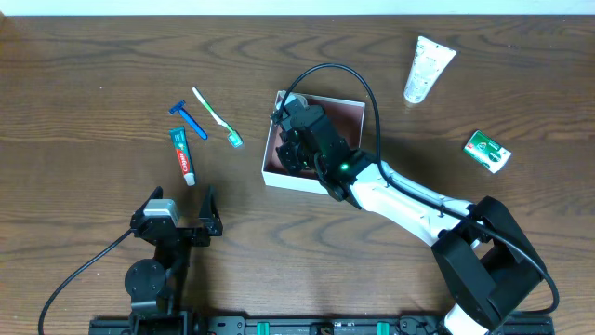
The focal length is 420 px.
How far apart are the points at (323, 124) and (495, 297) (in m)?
0.33
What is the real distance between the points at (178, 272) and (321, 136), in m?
0.31
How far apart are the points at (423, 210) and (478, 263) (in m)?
0.09
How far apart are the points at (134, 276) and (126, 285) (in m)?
0.01
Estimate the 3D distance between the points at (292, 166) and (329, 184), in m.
0.15
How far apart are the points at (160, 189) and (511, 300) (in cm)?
57.6
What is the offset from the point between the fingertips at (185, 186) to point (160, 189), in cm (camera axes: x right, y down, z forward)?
-4.6, 0.5, 0.3
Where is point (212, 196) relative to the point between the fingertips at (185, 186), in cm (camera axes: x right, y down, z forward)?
5.1, 1.7, -1.2
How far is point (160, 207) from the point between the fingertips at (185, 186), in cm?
6.1
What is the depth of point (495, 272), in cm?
47.3
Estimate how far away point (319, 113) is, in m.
0.66
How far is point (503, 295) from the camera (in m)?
0.46
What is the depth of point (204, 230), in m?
0.73
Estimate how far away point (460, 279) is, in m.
0.46
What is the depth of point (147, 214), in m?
0.72
